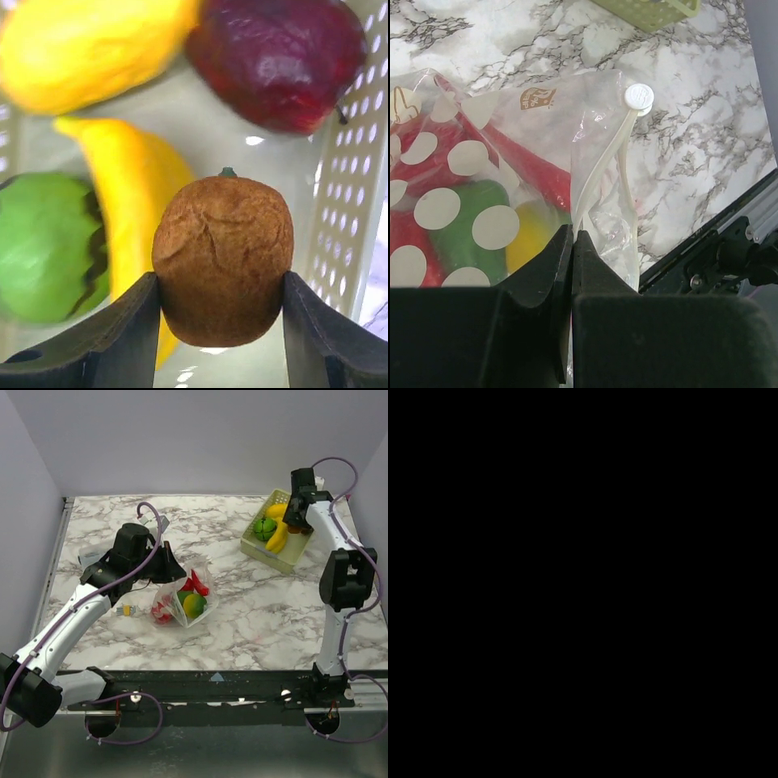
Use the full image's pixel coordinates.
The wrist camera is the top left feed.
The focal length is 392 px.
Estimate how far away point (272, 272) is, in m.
0.133
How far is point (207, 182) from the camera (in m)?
0.134
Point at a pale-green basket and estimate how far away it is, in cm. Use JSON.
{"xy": [366, 178], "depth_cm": 18.2}
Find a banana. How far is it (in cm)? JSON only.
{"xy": [133, 198], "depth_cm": 18.3}
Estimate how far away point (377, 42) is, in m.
0.192
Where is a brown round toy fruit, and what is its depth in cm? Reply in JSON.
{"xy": [223, 253], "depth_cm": 12.7}
